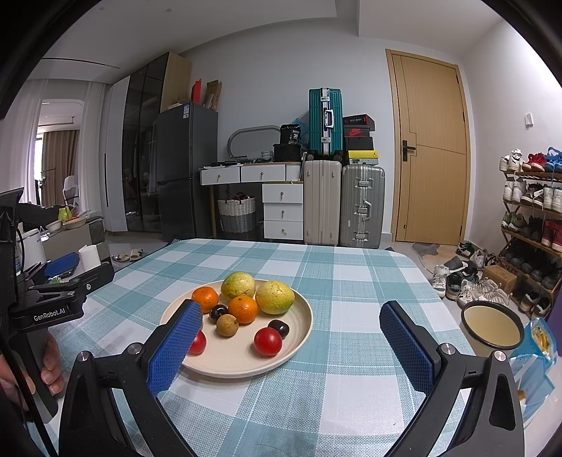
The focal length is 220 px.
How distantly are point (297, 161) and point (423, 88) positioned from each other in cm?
187.9

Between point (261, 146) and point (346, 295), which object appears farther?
point (261, 146)

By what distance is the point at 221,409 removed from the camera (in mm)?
150

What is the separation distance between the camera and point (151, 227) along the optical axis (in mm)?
2339

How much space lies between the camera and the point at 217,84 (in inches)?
78.01

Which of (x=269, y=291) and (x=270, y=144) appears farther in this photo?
(x=270, y=144)

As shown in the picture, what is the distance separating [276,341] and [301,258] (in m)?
0.316

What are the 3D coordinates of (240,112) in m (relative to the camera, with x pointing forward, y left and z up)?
(2.125, 0.592, 1.523)

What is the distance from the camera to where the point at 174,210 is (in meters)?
2.023

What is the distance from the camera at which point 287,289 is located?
29.5 centimetres

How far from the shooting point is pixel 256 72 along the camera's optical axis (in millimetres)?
1961

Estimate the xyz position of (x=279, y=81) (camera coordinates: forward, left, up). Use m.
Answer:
(1.960, 0.130, 1.861)

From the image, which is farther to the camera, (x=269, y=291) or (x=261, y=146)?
(x=261, y=146)

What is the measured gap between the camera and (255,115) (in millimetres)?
2115

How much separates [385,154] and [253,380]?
94.11 inches

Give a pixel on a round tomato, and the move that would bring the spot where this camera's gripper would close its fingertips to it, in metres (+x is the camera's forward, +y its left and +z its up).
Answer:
(268,342), offset (0.091, 0.026, -0.072)

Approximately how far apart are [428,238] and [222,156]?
2.615 meters

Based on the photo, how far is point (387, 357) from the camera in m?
0.215
